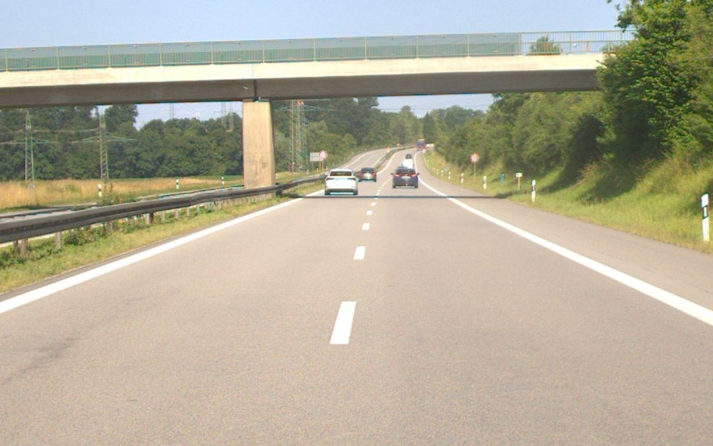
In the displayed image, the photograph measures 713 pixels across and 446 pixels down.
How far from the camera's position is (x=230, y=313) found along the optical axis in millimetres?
22964

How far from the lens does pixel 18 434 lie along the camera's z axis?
12.8 m

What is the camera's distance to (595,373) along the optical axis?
635 inches

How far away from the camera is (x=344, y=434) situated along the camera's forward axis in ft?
41.7

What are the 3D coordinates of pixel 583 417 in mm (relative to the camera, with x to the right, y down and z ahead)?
(1372, 1166, 13622)

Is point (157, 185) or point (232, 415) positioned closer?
point (232, 415)

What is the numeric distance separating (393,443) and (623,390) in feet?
10.5

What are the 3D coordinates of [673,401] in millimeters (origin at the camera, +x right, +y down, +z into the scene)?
(2019, 1128, 14387)

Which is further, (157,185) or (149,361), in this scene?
(157,185)

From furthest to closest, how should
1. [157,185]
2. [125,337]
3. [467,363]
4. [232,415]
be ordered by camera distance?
[157,185]
[125,337]
[467,363]
[232,415]

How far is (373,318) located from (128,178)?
90.5ft

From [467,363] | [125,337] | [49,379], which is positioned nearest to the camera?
[49,379]

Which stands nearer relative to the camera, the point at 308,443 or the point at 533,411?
the point at 308,443

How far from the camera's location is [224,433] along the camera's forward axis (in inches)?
501

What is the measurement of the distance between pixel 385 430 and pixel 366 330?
25.4 feet

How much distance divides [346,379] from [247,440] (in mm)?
3634

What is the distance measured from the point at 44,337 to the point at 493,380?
5378 mm

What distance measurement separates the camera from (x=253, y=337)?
19.7 metres

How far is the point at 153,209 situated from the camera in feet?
163

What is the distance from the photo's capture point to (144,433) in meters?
12.7

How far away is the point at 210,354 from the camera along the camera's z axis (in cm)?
1797

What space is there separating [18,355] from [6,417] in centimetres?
438

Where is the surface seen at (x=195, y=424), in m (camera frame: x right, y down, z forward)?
(-0.94, 1.17, 13.28)
